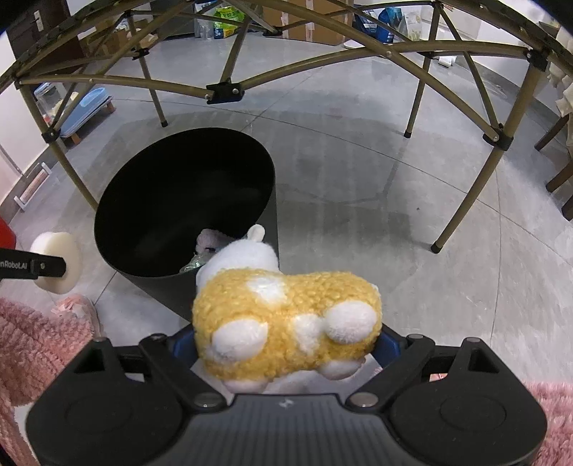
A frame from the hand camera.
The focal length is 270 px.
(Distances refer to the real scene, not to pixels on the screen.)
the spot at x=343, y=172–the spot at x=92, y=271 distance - 68.3 centimeters.
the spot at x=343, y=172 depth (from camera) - 65.0 centimeters.
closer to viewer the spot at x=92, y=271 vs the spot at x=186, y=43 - The spot at x=92, y=271.
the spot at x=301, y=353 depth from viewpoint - 10.4 centimeters.
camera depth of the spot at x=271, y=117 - 78.3 centimeters.
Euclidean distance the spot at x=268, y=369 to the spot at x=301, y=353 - 1.5 centimeters.
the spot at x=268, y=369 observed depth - 10.0 centimeters.
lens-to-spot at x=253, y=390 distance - 10.0 centimeters.
